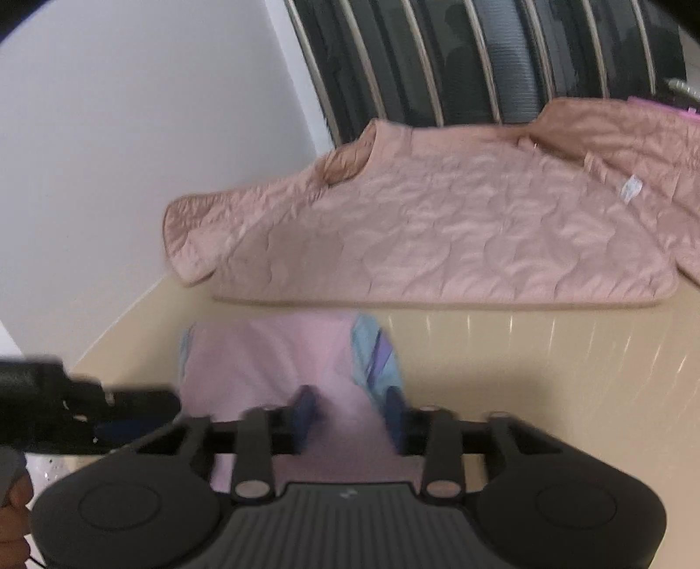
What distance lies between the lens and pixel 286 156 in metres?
0.781

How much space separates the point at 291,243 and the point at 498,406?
321 mm

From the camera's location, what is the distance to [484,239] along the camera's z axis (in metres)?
0.288

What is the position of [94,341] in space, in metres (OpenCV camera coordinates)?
(-0.413, 0.041, 0.407)

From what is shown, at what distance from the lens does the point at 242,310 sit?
1.062ft

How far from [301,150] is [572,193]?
729 mm

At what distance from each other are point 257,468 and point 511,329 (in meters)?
0.190

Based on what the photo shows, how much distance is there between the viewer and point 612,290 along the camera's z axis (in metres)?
0.184

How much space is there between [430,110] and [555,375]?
702mm

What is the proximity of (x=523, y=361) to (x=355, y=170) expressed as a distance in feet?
1.857

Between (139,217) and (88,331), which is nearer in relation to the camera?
(88,331)

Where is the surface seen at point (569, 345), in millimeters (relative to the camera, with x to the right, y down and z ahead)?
(141, 18, 174)

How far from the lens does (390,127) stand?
611mm

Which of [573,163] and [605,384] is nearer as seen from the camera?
[605,384]

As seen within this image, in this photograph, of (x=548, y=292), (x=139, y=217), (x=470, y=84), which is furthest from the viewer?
(x=470, y=84)

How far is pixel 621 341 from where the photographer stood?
15.9cm

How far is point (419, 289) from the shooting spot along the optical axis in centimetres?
25.6

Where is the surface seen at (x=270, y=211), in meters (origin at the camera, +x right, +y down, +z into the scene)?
(-0.120, -0.158, 0.464)

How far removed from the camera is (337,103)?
2.333 ft

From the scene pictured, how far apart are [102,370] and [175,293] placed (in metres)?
0.160

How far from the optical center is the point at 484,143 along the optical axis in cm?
56.5

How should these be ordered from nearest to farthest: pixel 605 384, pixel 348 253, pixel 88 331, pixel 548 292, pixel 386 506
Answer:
pixel 386 506 < pixel 605 384 < pixel 548 292 < pixel 348 253 < pixel 88 331

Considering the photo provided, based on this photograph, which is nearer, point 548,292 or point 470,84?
point 548,292
